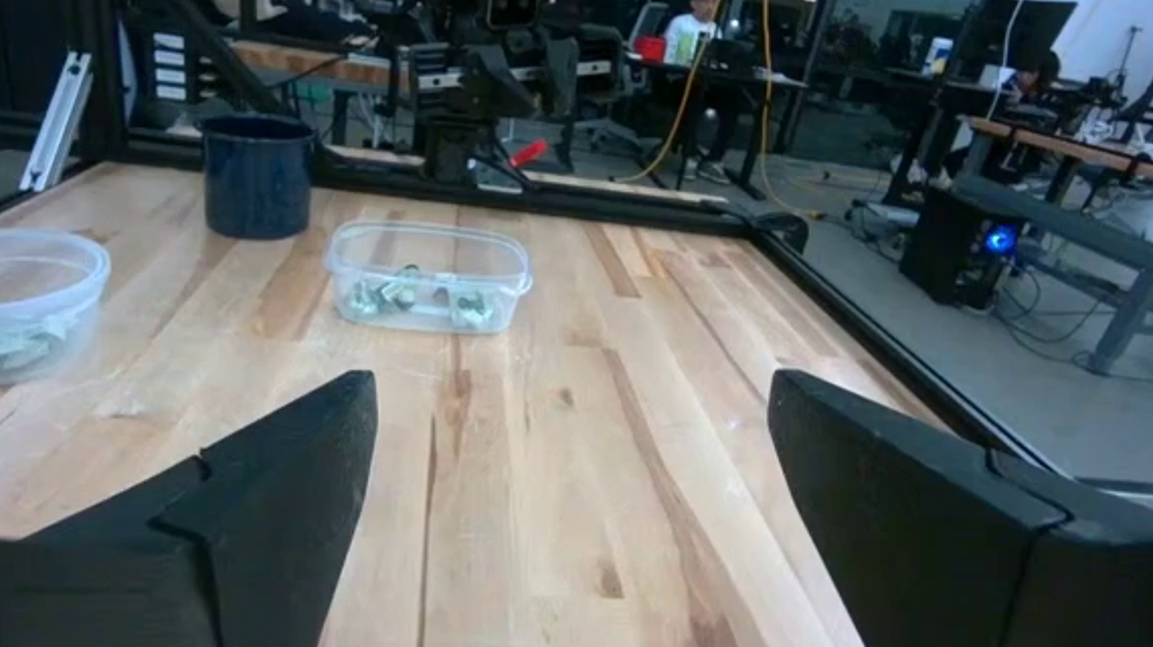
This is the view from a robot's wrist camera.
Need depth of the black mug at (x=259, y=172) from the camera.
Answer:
About 54.2 centimeters.
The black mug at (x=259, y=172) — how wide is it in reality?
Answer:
About 8.4 centimeters.
